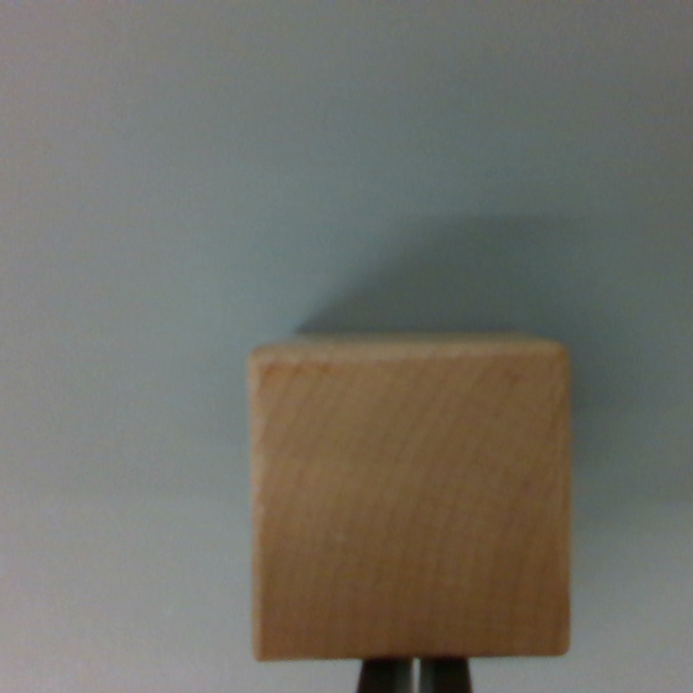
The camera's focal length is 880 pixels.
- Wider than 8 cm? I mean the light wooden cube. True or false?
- false
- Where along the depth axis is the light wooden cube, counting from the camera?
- roughly 11.8 cm
